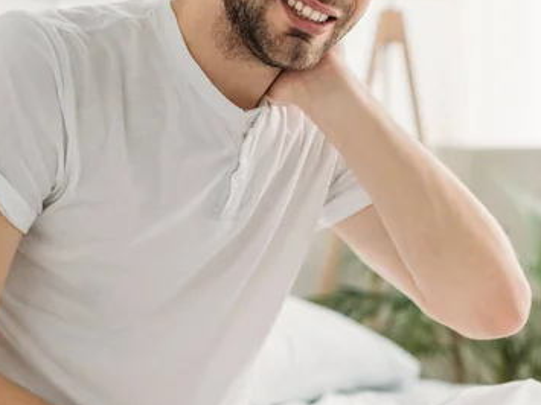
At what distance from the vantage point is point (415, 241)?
4.49 feet

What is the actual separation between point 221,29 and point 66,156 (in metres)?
0.26

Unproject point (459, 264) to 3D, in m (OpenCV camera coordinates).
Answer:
(0.23, 0.08, 1.38)

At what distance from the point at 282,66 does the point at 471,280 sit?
1.15 feet

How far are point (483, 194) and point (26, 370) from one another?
2.71 metres

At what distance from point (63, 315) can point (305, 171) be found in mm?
402

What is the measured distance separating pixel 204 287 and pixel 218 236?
0.20 feet

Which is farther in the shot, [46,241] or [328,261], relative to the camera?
[328,261]

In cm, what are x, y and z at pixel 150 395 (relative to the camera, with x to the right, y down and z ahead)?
(-13, 21, 125)

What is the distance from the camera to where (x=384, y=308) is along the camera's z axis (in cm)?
338

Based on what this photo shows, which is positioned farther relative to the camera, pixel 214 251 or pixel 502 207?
pixel 502 207

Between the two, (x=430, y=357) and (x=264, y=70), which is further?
(x=430, y=357)

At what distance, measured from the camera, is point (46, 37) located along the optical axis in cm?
120

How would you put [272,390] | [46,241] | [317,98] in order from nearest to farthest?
[46,241] < [317,98] < [272,390]

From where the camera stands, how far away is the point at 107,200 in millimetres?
1182

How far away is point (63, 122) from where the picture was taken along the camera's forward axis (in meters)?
1.15

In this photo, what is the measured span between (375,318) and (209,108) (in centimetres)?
210

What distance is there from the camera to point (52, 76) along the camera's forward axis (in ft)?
3.82

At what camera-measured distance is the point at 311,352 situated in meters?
2.25

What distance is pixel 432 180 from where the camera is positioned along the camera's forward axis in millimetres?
1381

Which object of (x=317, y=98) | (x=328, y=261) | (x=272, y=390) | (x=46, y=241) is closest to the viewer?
(x=46, y=241)

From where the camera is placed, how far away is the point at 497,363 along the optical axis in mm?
3312

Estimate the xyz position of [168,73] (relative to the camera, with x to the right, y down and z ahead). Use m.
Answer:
(-0.12, -0.15, 1.30)
